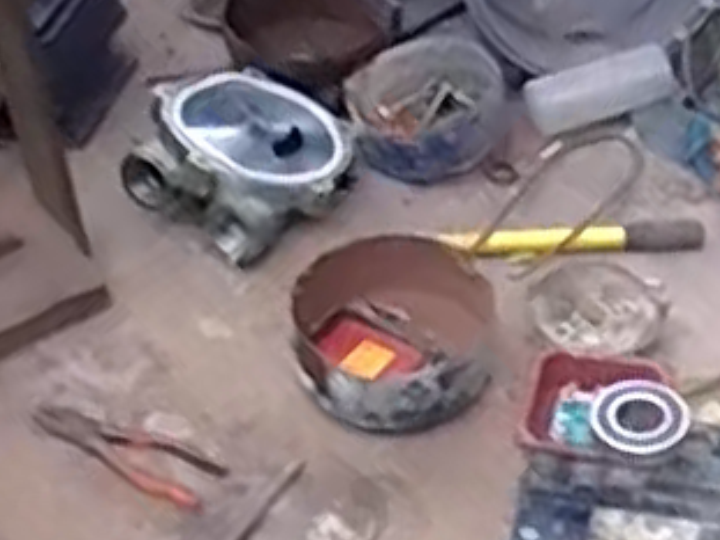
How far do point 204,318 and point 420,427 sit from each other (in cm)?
28.9

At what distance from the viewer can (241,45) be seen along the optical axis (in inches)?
68.62

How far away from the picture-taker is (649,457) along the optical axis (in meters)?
1.006

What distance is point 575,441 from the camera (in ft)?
3.411

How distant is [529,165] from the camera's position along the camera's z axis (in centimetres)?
164.8

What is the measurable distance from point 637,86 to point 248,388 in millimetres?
590

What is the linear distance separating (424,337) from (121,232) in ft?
1.152

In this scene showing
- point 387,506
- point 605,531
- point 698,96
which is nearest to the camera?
point 605,531

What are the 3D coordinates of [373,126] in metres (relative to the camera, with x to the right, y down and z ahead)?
(0.018, -0.162, 1.654)

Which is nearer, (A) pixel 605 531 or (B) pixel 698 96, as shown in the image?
(A) pixel 605 531

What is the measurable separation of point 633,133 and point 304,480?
633 millimetres

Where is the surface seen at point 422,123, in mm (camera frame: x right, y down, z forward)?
(74, -167, 1670)

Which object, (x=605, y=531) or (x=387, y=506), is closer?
(x=605, y=531)

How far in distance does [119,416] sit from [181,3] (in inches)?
27.40

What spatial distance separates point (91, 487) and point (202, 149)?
15.11 inches

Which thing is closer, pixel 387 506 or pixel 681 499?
pixel 681 499

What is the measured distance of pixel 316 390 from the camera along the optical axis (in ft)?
4.388

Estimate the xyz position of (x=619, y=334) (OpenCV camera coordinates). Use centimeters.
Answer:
(26.2, 6.5, 141.8)

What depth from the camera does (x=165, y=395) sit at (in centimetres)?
142.9

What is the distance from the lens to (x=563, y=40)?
71.12 inches

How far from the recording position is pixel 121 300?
1533mm

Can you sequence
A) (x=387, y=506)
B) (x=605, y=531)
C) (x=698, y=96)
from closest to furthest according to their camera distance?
(x=605, y=531)
(x=387, y=506)
(x=698, y=96)

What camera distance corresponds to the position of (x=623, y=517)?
1.032 m
